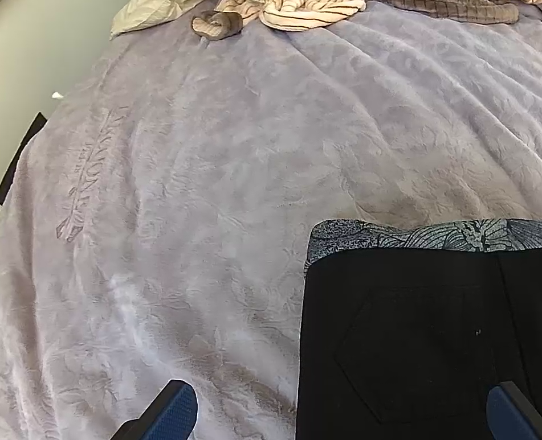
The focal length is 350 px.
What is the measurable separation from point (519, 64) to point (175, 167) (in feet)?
1.734

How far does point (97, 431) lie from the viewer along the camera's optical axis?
0.274m

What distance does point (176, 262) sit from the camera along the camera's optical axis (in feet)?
1.171

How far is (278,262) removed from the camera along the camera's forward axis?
1.082ft

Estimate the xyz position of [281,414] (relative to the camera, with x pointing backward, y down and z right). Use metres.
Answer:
(-0.253, 0.156, 0.004)

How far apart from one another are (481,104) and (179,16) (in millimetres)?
653

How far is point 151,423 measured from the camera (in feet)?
0.268

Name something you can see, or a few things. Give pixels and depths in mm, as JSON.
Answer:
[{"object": "folded pants", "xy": [452, 349], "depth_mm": 203}]

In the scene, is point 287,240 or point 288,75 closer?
point 287,240

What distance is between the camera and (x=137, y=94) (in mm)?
547

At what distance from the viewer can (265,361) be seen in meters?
0.284

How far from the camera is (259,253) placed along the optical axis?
1.116ft

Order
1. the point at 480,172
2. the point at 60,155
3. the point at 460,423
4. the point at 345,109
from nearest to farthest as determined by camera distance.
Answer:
the point at 460,423 < the point at 480,172 < the point at 345,109 < the point at 60,155

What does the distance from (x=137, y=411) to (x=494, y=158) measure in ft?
1.517

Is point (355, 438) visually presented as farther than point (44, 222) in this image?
No

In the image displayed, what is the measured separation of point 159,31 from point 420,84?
0.577 metres

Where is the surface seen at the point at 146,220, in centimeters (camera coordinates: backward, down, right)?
(-39.8, -0.4, -14.7)

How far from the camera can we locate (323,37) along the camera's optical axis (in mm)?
507
